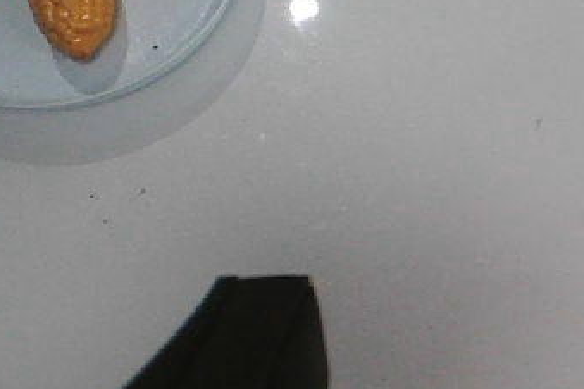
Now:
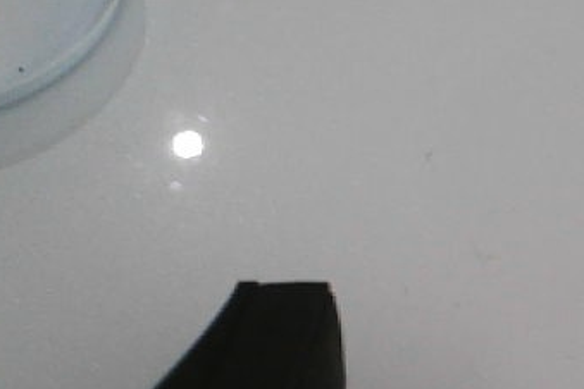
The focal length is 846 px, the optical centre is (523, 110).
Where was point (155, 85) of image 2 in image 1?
[277, 57]
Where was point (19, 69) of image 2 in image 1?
[155, 47]
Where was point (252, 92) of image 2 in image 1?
[365, 61]
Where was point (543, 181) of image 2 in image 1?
out of view
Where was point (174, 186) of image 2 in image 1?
[301, 160]
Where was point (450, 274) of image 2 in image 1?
[557, 244]
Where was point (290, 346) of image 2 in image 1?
on the gripper
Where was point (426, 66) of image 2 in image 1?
[531, 28]
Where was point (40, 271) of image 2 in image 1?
[190, 243]
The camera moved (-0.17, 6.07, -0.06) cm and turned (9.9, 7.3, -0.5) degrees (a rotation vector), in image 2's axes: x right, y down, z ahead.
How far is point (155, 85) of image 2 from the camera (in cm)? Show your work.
In image 1: (277, 57)
Lens distortion: small
With the camera's turn undone = (277, 57) rotated by (-9.9, -7.3, 0.5) degrees = (153, 202)
Disparity in y = 202 - 85 = 117 px
Pixels from centre = 202 - 110 = 92 px
Depth = (focal length * move down - pixels from centre * move ahead) / disparity = (846 * 6.07 - 92 * (-0.06)) / 117 = (5135.22 - (-5.52)) / 117 = 5140.74 / 117 = 43.9 cm
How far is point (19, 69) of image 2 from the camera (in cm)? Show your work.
In image 1: (155, 47)
Lens distortion: too large to triangulate
Depth by eye ~ 43.1 cm
